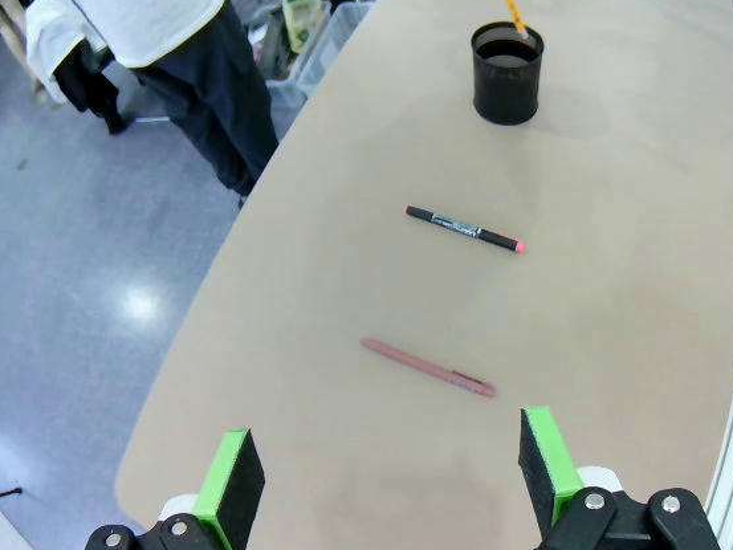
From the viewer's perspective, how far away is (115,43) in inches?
36.21

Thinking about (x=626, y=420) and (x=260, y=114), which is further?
(x=260, y=114)

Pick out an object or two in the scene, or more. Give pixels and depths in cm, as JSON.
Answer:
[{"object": "black pen", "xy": [461, 229], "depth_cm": 50.4}, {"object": "table", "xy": [619, 300], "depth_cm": 44.4}, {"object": "reddish-brown pen", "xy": [428, 367], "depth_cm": 45.9}]

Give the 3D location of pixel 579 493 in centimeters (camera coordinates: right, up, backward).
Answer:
(4.7, -4.8, -9.1)

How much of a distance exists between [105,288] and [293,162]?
1570 mm

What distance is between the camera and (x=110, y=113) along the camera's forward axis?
2.079 meters

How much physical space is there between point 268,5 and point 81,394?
1810 mm

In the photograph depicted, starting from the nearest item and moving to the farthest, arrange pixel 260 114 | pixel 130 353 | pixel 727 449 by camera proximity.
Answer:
1. pixel 727 449
2. pixel 260 114
3. pixel 130 353

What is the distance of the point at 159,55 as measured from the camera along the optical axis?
0.958m

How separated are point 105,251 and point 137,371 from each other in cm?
58.8

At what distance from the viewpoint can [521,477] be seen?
15.84 inches

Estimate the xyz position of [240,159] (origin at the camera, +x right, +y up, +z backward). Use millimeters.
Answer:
(-423, 388, -1550)

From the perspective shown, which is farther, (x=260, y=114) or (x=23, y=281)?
(x=23, y=281)

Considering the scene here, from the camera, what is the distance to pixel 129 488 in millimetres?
477

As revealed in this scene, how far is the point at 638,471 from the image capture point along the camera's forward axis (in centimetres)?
37.8

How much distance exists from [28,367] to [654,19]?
7.953 ft

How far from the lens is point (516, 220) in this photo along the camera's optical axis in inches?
19.75

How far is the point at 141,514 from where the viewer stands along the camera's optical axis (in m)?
0.462
